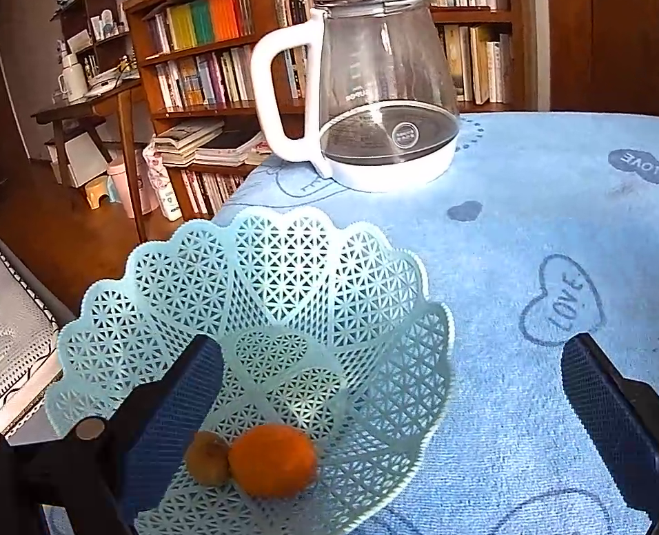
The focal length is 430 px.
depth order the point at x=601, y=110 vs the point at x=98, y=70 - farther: The point at x=98, y=70
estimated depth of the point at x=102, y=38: 1.85 m
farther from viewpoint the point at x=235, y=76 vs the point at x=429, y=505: The point at x=235, y=76
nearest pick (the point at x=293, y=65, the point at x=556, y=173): The point at x=556, y=173
